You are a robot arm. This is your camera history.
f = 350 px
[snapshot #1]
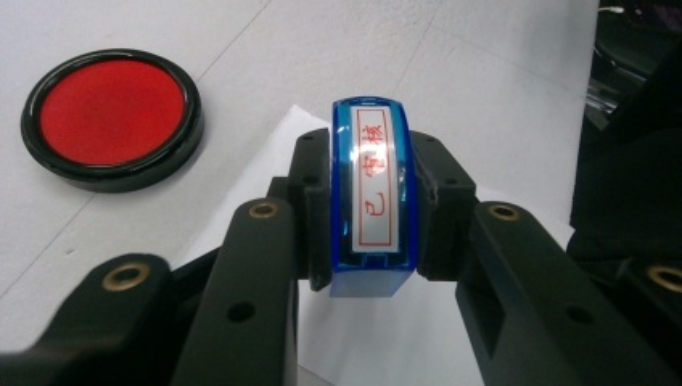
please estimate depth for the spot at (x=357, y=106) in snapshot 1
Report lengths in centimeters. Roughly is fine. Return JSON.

{"value_cm": 10}

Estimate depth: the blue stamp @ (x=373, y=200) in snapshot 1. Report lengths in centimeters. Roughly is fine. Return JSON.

{"value_cm": 9}

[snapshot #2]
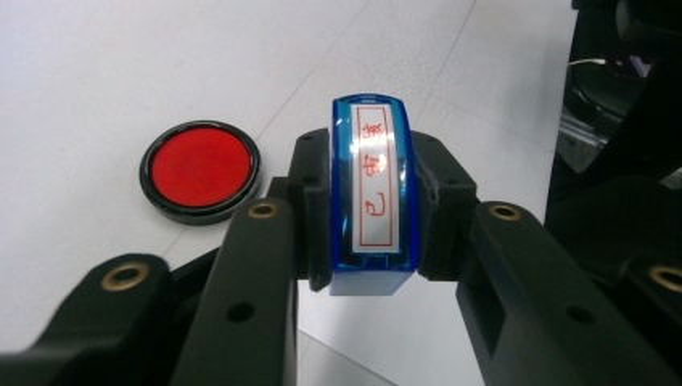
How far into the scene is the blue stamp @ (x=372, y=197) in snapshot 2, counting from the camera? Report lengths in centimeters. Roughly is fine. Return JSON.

{"value_cm": 9}

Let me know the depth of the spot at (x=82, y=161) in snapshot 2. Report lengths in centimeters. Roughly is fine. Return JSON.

{"value_cm": 21}

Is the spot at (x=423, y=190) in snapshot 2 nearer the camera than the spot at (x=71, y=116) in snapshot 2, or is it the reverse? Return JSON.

{"value": "spot at (x=423, y=190) in snapshot 2"}

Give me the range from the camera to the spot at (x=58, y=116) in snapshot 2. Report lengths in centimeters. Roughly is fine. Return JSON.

{"value_cm": 22}

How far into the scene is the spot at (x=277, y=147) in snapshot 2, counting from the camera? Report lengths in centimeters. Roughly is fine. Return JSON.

{"value_cm": 23}

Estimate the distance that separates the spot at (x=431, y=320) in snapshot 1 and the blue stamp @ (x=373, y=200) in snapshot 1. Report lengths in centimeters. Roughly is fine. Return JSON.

{"value_cm": 8}

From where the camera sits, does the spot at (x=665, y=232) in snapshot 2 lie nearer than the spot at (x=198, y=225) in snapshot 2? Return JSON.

{"value": false}

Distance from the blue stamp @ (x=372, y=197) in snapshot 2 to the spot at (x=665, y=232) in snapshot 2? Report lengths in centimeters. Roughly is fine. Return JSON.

{"value_cm": 29}

